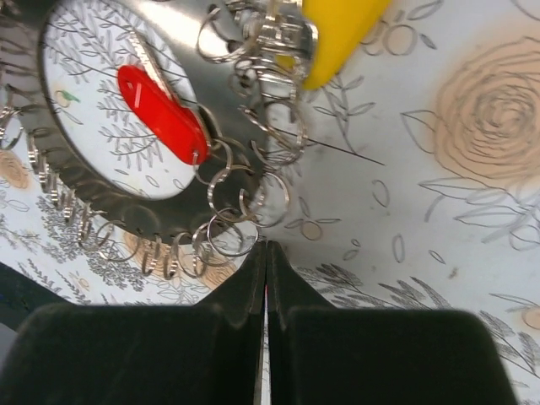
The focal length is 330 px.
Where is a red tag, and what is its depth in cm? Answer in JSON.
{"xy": [173, 122], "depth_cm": 12.9}
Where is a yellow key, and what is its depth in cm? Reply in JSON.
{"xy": [343, 21], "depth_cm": 9.4}
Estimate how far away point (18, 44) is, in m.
0.15
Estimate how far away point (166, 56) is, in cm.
12.4
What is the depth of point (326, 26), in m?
0.10
